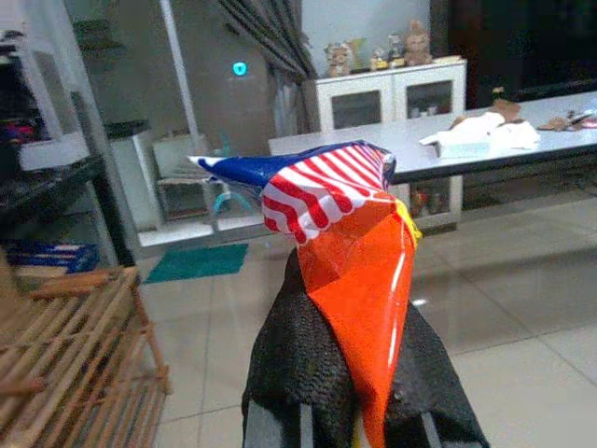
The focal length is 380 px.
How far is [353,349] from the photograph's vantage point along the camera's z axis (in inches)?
2.34

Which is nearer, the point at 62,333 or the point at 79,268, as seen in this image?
the point at 62,333

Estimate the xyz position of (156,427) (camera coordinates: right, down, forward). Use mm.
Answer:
(-423, 598, 1102)

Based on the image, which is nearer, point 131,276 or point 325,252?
point 325,252

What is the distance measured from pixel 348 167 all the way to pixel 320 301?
0.031 metres

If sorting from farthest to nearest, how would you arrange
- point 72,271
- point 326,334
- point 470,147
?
point 72,271
point 470,147
point 326,334

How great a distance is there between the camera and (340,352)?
61 mm

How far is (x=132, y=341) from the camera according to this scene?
1.065 m

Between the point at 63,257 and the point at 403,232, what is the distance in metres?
1.350

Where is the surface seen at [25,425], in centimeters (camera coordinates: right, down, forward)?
(-43.3, 31.8, 59.6)

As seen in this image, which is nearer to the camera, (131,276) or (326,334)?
(326,334)

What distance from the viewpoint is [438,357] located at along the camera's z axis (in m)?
0.063

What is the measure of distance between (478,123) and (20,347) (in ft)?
3.803

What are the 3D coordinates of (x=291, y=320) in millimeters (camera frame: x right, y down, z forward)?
(-2, 17, 66)

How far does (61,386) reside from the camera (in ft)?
2.186

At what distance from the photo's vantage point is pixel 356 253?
0.230ft

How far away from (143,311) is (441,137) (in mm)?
933

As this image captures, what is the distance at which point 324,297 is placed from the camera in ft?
0.223

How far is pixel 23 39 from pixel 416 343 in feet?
5.267

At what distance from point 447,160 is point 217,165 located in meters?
0.803

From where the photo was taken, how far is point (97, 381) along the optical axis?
0.995 m

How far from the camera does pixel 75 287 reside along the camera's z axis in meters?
0.945

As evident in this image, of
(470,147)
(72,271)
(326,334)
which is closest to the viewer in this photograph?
(326,334)
